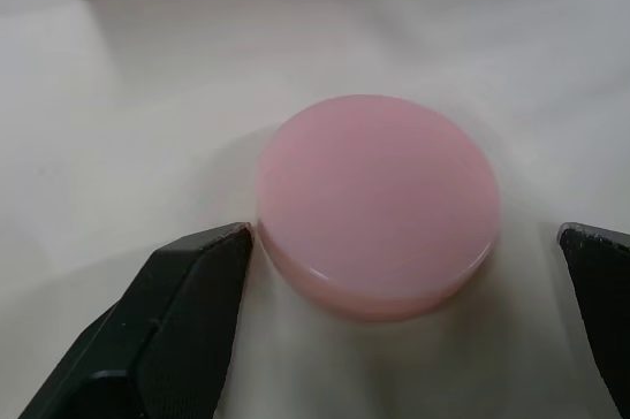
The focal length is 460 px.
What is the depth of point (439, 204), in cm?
9.5
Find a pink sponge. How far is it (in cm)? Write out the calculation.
Position in the image: (379, 199)
Edges: (257, 208), (499, 208)
Apparent size = 499 - 257 = 242 px
Real size ≈ 5.1 cm
Depth = focal length * real size / apparent size = 460 * 5.1 / 242 = 9.7 cm
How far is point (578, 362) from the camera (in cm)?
9.0
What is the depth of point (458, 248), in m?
0.091
